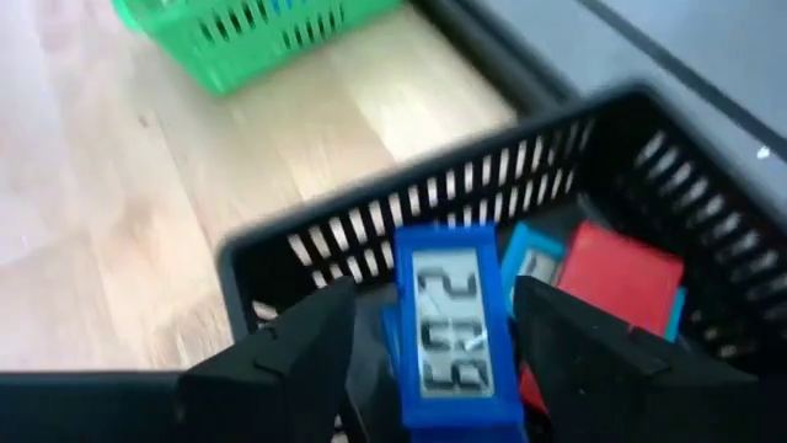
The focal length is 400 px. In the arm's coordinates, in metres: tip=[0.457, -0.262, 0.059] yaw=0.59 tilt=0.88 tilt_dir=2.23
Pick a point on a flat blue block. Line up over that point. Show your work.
Flat blue block: at (449, 323)
Going straight down, the gripper lands at: (433, 314)
Gap right in the picture ≈ 0.005 m
Gap up in the picture ≈ -0.003 m
Picture right, in the arm's axes = (cos(yaw), sin(yaw)) = (cos(0.59), sin(0.59)) = (0.831, 0.556)
Picture up, in the arm's axes = (-sin(yaw), cos(yaw)) = (-0.556, 0.831)
Move = gap right * picture right + gap up * picture up = 0.005 * (0.831, 0.556) + (-0.003) * (-0.556, 0.831) = (0.006, 0.000) m
Goal = tip + move = (0.457, -0.262) + (0.006, 0.000) = (0.463, -0.262) m
Length of the move = sqrt(0.006^2 + 0.000^2) = 0.006 m
Lined up before the move (within 0.02 m)? 0.006 < 0.02, so yes
